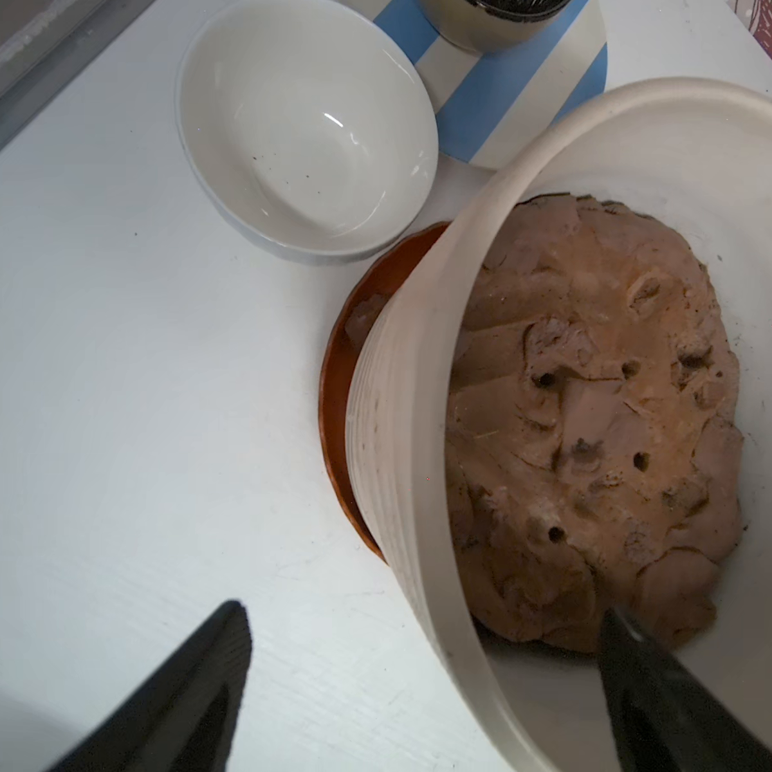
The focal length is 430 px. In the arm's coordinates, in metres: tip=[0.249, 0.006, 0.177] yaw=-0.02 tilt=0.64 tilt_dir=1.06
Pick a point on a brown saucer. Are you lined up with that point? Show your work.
Brown saucer: pixel (342, 355)
Where the gripper would land if it went straight down: (427, 622)
Gap right in the picture: about 0.003 m
Gap up in the picture: about 0.074 m
Picture right, in the arm's axes = (cos(yaw), sin(yaw)) = (cos(-0.02), sin(-0.02)) = (1.000, -0.020)
Picture up, in the arm's axes = (-sin(yaw), cos(yaw)) = (0.020, 1.000)
Move = gap right * picture right + gap up * picture up = 0.003 * (1.000, -0.020) + 0.074 * (0.020, 1.000) = (0.004, 0.074) m
Goal = tip + move = (0.249, 0.006) + (0.004, 0.074) = (0.253, 0.080) m
Distance to move = sqrt(0.004^2 + 0.074^2) = 0.074 m
Lined up (within 0.02 m)? 0.074 >= 0.02, so no
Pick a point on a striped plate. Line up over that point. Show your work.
Striped plate: pixel (496, 94)
Where the gripper would land if it went straight down: (427, 622)
Gap right in the picture: about 0.108 m
Gap up in the picture: about 0.249 m
Picture right, in the arm's axes = (cos(yaw), sin(yaw)) = (cos(-0.02), sin(-0.02)) = (1.000, -0.020)
Picture up, in the arm's axes = (-sin(yaw), cos(yaw)) = (0.020, 1.000)
Move = gap right * picture right + gap up * picture up = 0.108 * (1.000, -0.020) + 0.249 * (0.020, 1.000) = (0.113, 0.247) m
Goal = tip + move = (0.249, 0.006) + (0.113, 0.247) = (0.362, 0.253) m
Distance to move = sqrt(0.113^2 + 0.247^2) = 0.272 m
Lined up already (within 0.02 m)? 0.272 >= 0.02, so no
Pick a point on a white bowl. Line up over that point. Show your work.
White bowl: pixel (303, 103)
Where the gripper would land if it went straight down: (427, 622)
Gap right in the picture: about -0.022 m
Gap up in the picture: about 0.201 m
Picture right, in the arm's axes = (cos(yaw), sin(yaw)) = (cos(-0.02), sin(-0.02)) = (1.000, -0.020)
Picture up, in the arm's axes = (-sin(yaw), cos(yaw)) = (0.020, 1.000)
Move = gap right * picture right + gap up * picture up = -0.022 * (1.000, -0.020) + 0.201 * (0.020, 1.000) = (-0.018, 0.201) m
Goal = tip + move = (0.249, 0.006) + (-0.018, 0.201) = (0.231, 0.207) m
Distance to move = sqrt((-0.018)^2 + 0.201^2) = 0.202 m
Lined up already (within 0.02 m)? 0.202 >= 0.02, so no
